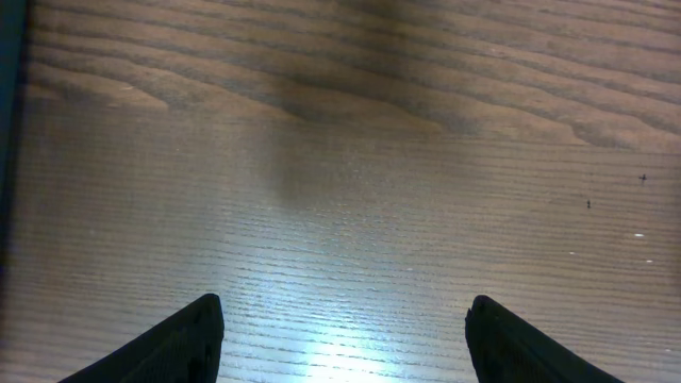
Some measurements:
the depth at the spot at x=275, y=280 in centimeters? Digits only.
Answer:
21
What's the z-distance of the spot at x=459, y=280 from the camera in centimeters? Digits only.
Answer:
21
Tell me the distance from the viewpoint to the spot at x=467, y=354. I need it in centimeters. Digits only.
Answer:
21
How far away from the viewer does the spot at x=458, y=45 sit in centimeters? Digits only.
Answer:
21
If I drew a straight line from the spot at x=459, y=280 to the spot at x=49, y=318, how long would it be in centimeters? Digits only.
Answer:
24
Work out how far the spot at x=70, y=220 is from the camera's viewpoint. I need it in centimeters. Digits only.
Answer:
20
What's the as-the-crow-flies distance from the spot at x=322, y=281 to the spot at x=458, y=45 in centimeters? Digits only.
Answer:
16
